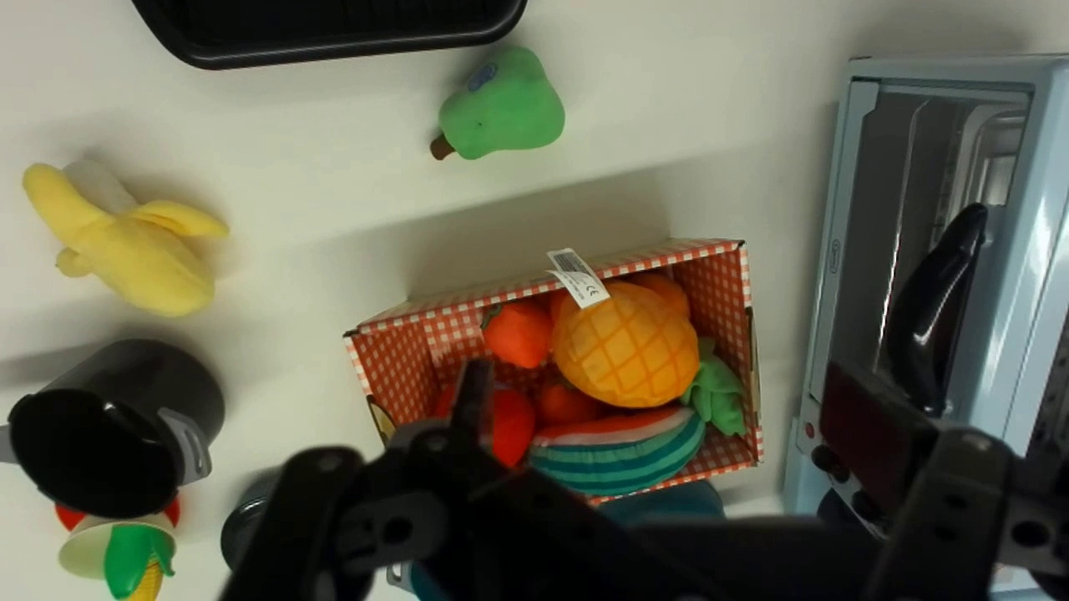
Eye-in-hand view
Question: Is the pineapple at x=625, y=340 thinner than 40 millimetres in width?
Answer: No.

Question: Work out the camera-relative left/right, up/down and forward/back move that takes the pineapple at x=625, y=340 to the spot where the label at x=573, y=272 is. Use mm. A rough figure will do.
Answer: 32 millimetres to the left, then 42 millimetres up, then 7 millimetres back.

